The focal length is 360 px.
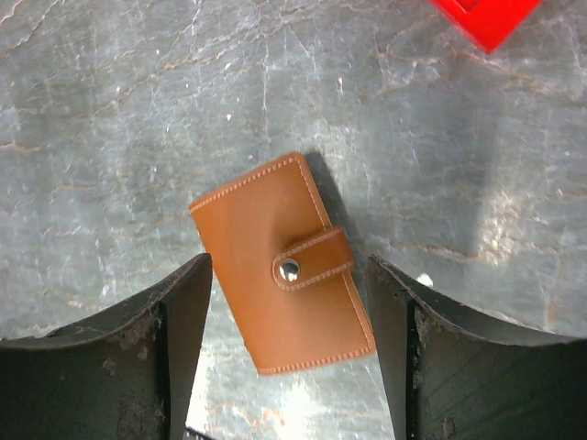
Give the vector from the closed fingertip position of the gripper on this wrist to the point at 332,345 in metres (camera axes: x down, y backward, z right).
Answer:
(0.044, -0.030, 0.022)

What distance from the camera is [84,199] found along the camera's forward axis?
0.853 ft

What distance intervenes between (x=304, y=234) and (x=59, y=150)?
0.205m

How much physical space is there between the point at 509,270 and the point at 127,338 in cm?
15.8

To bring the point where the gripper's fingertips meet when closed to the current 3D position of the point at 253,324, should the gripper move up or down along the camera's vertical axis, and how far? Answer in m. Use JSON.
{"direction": "down", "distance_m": 0.039}

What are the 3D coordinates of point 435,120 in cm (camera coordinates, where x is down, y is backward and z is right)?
(-4.6, -16.2, 6.5)

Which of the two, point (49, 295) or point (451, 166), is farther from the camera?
point (49, 295)

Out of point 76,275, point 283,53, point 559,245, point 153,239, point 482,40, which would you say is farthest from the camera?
point 76,275

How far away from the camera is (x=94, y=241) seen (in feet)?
0.863

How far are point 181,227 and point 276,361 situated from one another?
102mm

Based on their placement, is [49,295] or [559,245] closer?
[559,245]

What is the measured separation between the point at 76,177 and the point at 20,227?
86 millimetres

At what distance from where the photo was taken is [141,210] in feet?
0.787

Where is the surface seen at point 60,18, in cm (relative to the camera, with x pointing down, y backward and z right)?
(-13.7, -24.0, -15.7)

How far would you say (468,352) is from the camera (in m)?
0.064

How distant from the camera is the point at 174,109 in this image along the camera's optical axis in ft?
0.709

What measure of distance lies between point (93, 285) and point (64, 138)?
0.110 m

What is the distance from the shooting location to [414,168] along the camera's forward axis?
0.169m

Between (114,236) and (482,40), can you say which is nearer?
(482,40)

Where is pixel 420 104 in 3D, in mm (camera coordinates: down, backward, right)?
(-54, -164, 59)

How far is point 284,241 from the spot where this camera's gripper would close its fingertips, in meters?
0.033

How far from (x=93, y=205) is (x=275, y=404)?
0.187 m

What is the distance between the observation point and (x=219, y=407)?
0.243 m

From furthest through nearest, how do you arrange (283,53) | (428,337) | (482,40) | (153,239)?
(153,239), (283,53), (482,40), (428,337)

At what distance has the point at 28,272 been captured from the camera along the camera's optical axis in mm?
302

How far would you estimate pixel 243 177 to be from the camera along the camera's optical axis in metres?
0.187

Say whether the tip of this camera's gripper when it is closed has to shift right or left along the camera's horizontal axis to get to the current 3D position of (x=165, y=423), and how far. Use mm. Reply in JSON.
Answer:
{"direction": "left", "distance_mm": 31}
